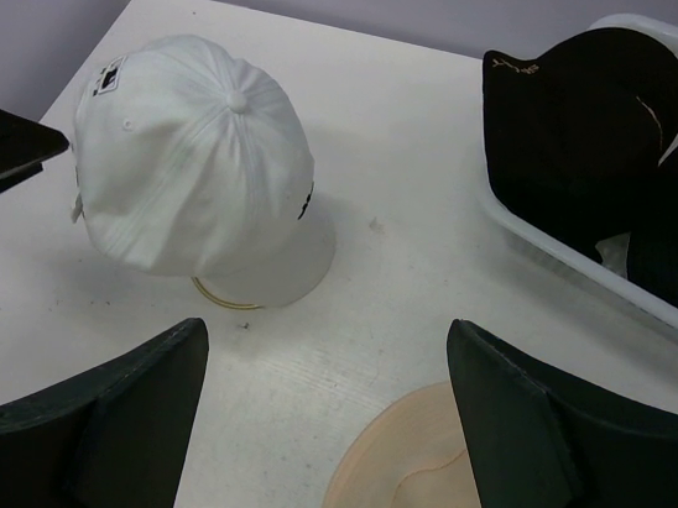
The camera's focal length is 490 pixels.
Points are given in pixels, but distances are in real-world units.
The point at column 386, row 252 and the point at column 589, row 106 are 22 cm apart.
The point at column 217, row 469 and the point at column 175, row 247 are 22 cm apart.
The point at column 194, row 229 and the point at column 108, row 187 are 6 cm apart.
